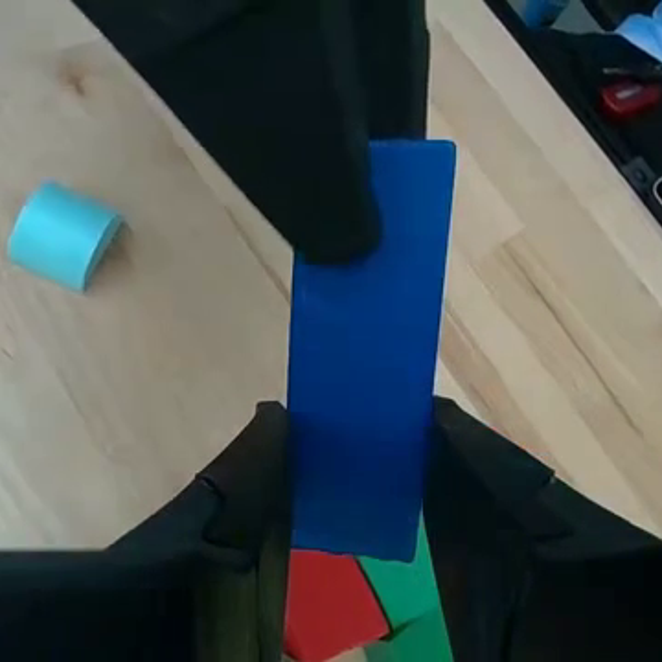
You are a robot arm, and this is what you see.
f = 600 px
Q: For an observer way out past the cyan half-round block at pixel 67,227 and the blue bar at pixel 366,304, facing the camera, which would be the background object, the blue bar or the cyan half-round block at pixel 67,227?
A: The blue bar
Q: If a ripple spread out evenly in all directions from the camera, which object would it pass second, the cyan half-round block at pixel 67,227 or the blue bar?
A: The cyan half-round block
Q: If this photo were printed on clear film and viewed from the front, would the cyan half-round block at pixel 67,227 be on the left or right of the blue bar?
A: Left
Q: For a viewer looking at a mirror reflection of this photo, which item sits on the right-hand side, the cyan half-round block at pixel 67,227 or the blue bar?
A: The cyan half-round block
